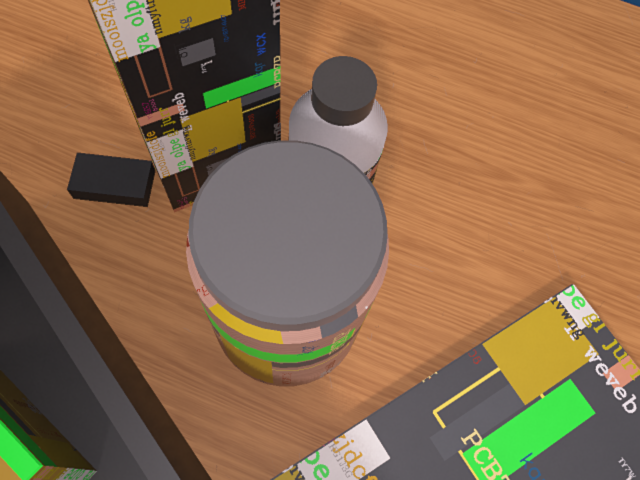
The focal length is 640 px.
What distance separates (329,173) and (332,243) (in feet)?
0.10

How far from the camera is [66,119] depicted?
41.3 cm

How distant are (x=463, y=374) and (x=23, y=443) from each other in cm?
22.0

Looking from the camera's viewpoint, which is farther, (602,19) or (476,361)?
(602,19)

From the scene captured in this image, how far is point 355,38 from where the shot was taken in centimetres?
44.9

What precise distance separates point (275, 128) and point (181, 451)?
0.575ft

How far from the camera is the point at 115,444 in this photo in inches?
13.41

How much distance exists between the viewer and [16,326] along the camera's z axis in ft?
1.18

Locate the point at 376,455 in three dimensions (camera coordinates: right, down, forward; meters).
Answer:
(0.030, 0.113, 0.335)

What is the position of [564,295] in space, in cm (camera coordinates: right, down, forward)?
(14.2, 3.2, 37.2)

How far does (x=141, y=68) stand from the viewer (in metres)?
0.27

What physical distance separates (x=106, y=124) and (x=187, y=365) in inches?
6.57

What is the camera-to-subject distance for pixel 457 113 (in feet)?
1.41

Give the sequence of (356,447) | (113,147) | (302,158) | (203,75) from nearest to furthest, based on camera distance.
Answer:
(302,158) < (203,75) < (356,447) < (113,147)

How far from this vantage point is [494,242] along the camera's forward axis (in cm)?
39.8

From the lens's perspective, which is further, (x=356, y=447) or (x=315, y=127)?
(x=356, y=447)

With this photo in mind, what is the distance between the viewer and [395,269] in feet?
1.27

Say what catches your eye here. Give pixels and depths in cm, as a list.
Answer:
- block (111, 179): 38.5 cm
